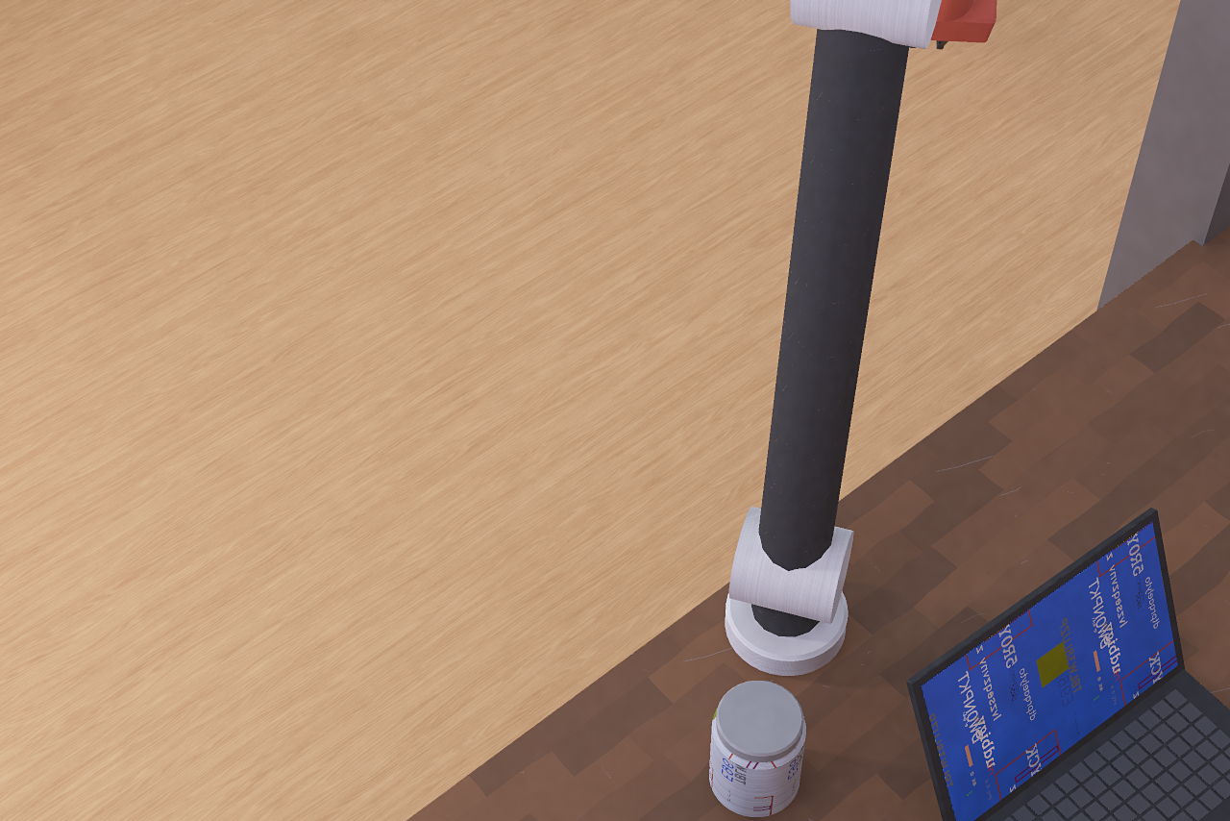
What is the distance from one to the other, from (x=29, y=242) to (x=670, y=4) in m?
1.304

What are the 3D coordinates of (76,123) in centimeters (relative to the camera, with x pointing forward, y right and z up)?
(353.1, -99.8, 53.1)

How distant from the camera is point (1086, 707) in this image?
1827 millimetres

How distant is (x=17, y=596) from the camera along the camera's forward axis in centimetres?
285.4

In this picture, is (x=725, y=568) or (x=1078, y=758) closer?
(x=1078, y=758)

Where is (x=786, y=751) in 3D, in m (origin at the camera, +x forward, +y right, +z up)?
(1.727, 0.155, -0.309)

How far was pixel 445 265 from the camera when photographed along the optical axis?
10.782ft

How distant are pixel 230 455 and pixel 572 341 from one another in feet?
1.933

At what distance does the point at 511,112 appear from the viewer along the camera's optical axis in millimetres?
3537

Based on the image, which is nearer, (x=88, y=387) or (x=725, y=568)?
(x=725, y=568)

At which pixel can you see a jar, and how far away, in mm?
(756,749), 1723 mm

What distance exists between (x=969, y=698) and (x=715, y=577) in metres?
1.145

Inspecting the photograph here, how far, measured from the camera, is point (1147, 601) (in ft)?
6.019

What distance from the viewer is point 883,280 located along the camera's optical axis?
10.676 ft

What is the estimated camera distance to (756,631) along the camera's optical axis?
74.85 inches

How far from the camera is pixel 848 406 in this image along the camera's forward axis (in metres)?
1.688

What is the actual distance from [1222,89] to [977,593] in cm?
64.9

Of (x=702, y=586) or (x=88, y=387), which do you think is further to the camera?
(x=88, y=387)
